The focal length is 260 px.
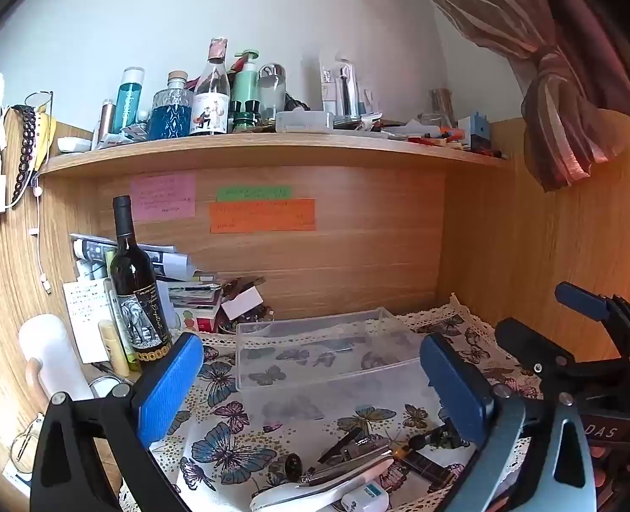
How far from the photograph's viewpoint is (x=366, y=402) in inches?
11.84

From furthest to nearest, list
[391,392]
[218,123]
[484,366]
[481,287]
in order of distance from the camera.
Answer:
[481,287] → [484,366] → [391,392] → [218,123]

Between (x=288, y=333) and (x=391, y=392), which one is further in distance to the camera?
(x=288, y=333)

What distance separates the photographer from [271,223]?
1.651ft

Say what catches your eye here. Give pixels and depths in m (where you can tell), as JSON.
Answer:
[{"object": "white tumbler", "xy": [52, 351]}, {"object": "black clip", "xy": [341, 444], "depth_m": 0.239}, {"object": "crowded shelf", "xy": [268, 145], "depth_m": 0.269}, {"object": "wine bottle", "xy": [135, 283], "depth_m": 0.292}, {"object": "white plug adapter", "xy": [364, 502]}, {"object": "razor", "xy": [421, 441], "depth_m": 0.225}]

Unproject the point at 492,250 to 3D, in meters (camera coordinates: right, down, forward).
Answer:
(0.342, -0.013, 0.422)

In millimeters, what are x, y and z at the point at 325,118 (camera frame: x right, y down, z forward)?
(12, -148, 254)

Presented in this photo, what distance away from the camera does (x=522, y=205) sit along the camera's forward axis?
337 mm

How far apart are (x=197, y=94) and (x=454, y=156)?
1.202 feet

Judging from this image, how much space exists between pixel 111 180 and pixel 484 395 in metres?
0.613

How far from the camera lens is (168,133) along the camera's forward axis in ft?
0.880

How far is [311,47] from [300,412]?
674 mm

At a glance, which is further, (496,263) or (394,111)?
(394,111)

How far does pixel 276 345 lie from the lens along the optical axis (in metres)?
0.453

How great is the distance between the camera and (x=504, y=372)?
316 mm

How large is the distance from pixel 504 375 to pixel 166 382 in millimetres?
449

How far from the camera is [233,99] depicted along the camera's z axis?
37.2 centimetres

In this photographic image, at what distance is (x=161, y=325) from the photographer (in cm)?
33.1
